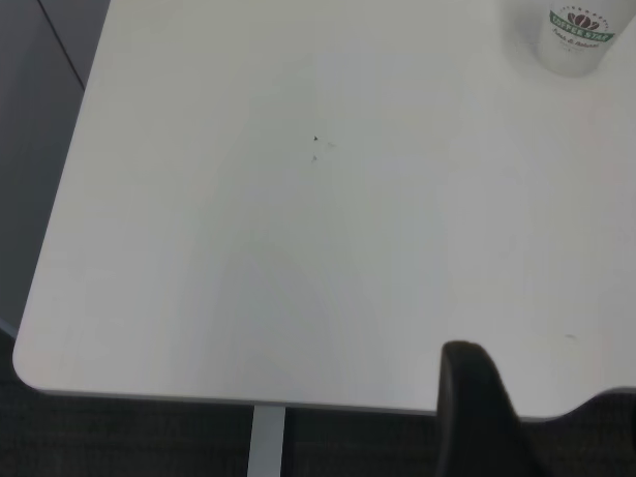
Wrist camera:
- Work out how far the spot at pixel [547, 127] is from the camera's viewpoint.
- 56.6 centimeters
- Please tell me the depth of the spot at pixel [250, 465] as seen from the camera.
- 114.6 centimeters
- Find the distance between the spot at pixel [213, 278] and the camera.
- 51.1 centimeters
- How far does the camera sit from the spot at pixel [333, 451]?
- 117.3 centimeters
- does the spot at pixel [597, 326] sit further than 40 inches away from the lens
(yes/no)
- no
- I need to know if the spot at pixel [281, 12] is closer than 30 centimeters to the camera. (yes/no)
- no
